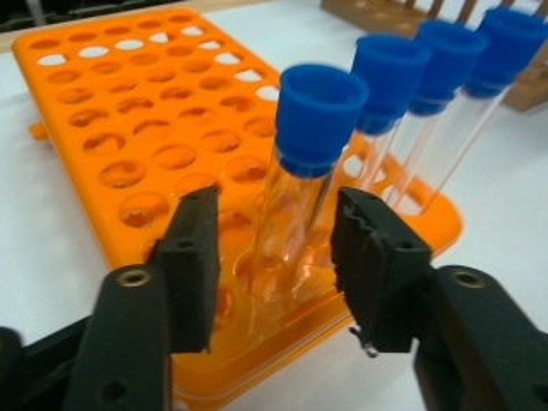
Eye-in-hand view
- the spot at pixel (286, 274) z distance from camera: 4.3 inches
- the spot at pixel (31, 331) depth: 5.7 inches
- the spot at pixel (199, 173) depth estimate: 5.9 inches
